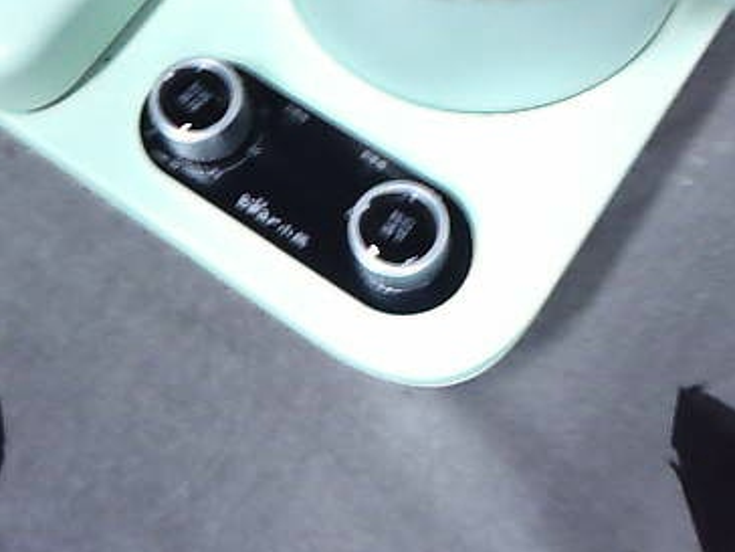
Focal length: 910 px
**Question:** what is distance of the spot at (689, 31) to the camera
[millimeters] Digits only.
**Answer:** 332

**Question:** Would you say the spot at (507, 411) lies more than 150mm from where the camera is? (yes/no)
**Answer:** Yes

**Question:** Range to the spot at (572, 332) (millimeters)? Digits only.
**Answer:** 361

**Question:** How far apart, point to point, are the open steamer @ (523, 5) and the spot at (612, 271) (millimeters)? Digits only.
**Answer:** 144

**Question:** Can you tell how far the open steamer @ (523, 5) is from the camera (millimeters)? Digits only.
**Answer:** 256

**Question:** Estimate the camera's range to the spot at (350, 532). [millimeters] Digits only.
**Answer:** 345

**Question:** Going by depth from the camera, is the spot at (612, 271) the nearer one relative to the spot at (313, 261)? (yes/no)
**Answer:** No

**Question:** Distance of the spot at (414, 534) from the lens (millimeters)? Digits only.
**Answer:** 343

